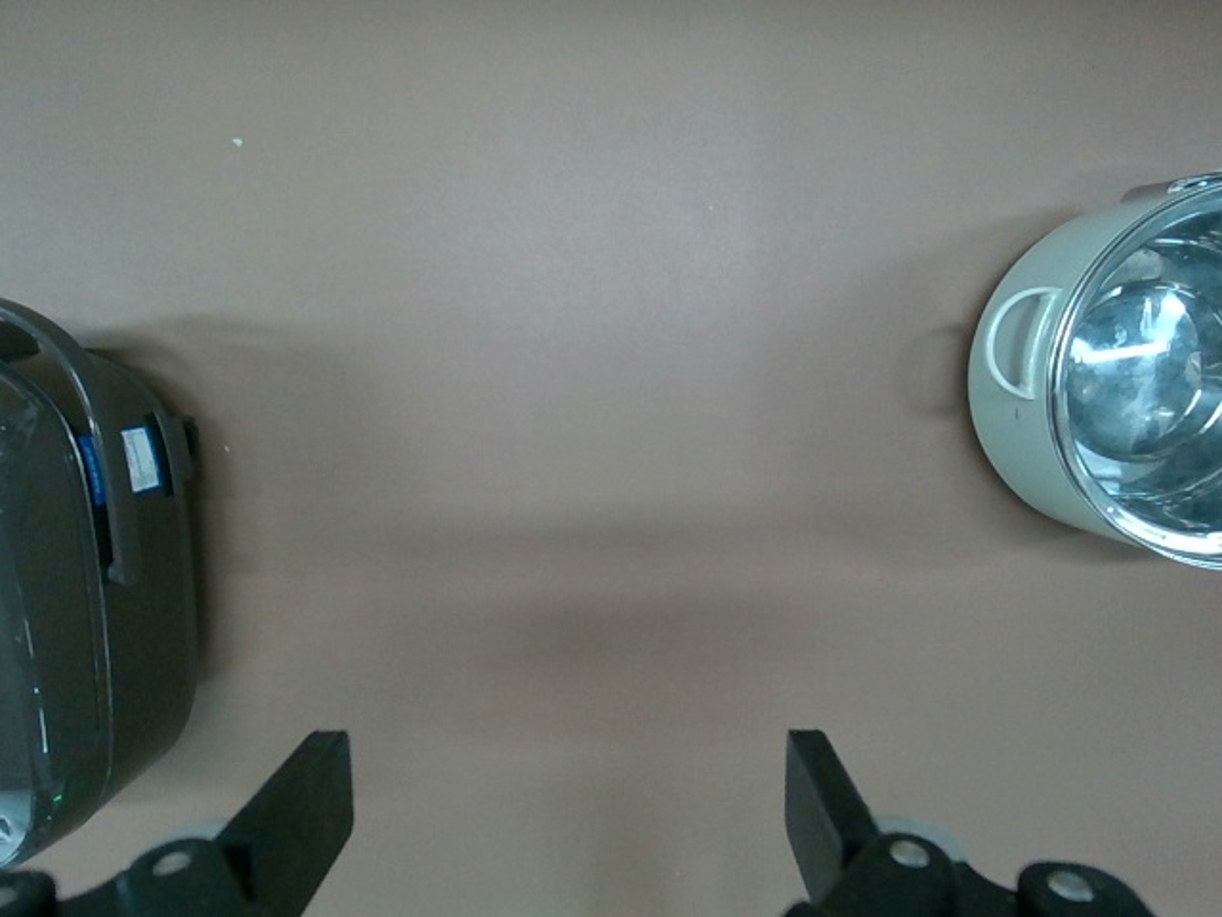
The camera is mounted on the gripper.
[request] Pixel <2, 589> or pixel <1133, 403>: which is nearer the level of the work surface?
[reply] pixel <1133, 403>
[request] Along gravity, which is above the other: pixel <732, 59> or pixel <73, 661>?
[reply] pixel <73, 661>
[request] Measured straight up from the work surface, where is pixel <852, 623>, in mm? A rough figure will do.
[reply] 0 millimeters
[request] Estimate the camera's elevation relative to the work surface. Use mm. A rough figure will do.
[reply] 600 millimeters
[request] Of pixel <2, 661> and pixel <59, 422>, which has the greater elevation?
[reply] pixel <2, 661>
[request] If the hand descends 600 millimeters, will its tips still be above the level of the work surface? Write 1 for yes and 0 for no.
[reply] 0
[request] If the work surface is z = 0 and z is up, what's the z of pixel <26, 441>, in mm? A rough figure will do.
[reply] 153 millimeters
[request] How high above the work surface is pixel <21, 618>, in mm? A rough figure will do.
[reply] 188 millimeters
